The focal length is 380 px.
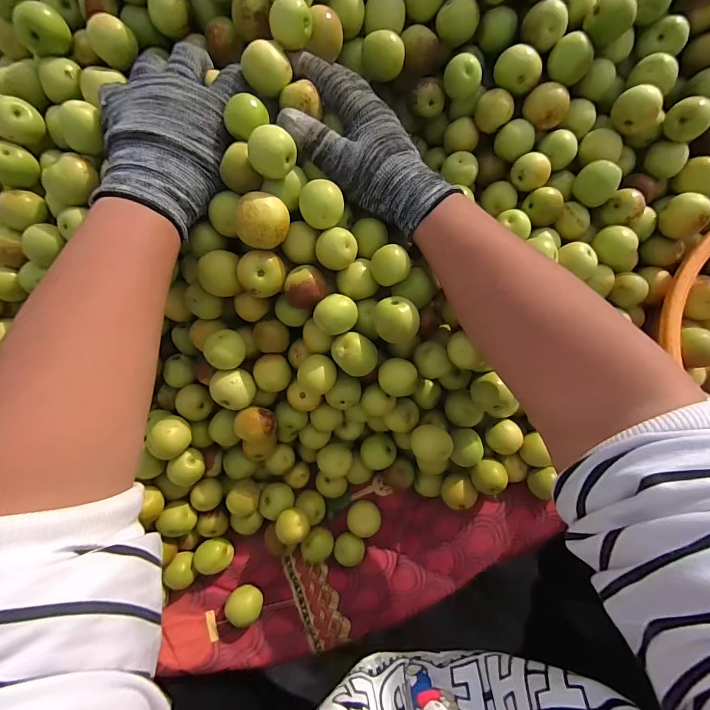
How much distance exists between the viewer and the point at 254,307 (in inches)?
12.33

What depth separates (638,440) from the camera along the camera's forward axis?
7.29 inches

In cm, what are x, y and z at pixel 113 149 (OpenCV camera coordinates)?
(-17.0, -14.5, 26.5)

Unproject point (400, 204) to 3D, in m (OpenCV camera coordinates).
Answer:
(0.034, -0.112, 0.279)

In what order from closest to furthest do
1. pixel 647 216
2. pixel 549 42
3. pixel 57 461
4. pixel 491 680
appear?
pixel 57 461 < pixel 491 680 < pixel 549 42 < pixel 647 216

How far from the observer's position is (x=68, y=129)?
0.926 feet

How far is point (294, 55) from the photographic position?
0.282m

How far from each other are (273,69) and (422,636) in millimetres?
806

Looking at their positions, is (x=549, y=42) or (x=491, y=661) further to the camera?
(x=549, y=42)

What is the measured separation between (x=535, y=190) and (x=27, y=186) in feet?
1.402

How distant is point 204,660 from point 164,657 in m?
0.036

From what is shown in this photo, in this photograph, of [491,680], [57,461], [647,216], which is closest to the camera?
[57,461]

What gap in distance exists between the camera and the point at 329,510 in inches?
15.34

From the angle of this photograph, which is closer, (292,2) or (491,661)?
(491,661)

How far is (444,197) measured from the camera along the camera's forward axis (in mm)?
267

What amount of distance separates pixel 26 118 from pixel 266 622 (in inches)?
19.29

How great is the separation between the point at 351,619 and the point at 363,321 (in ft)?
0.977

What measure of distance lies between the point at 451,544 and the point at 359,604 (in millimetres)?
109

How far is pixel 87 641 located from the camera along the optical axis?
152 mm

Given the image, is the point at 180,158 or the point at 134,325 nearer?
the point at 134,325

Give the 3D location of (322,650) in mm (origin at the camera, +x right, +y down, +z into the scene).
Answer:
(-32, 293, 373)

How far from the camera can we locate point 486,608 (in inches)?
24.63

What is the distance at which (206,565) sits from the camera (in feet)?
1.185
